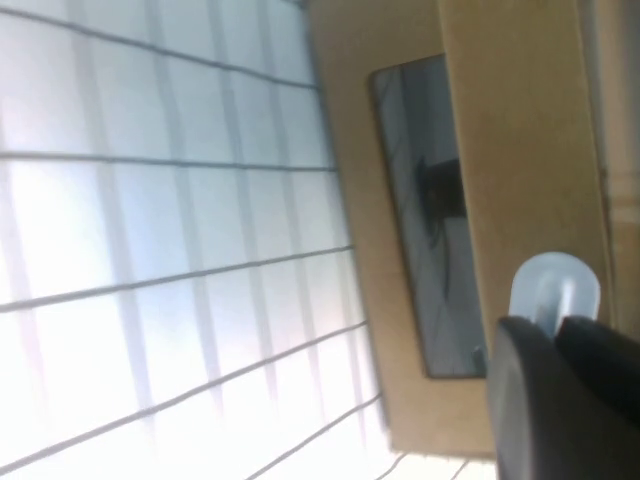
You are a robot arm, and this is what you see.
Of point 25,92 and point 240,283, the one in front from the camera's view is point 25,92.
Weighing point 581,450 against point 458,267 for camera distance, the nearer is point 581,450.
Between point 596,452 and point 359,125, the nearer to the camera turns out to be point 596,452.
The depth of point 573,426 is 0.071 meters.
